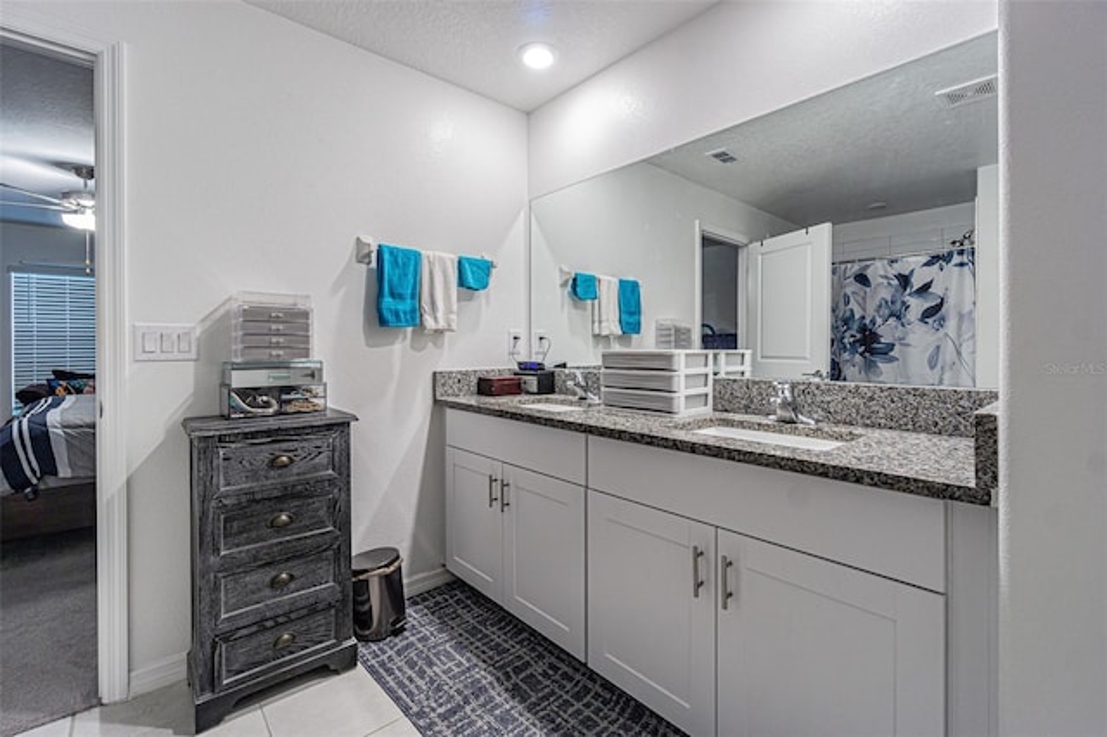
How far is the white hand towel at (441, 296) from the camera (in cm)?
237.7
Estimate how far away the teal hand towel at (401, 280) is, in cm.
224.0
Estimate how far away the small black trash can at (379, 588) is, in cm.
201.4
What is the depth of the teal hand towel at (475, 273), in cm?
251.3
